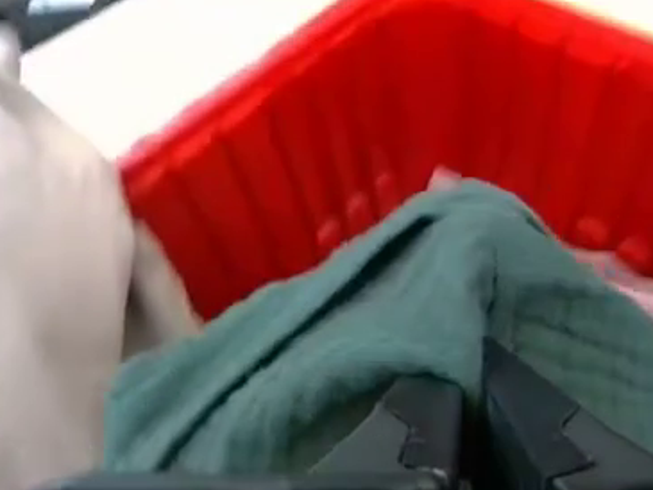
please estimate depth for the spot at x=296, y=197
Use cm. 36.7 cm
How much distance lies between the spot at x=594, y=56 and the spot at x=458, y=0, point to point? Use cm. 9.1 cm
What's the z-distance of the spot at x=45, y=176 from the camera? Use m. 0.234 m
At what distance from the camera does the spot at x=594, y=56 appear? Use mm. 298 mm
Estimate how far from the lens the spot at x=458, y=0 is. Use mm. 344 mm
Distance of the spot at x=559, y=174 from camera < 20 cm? No
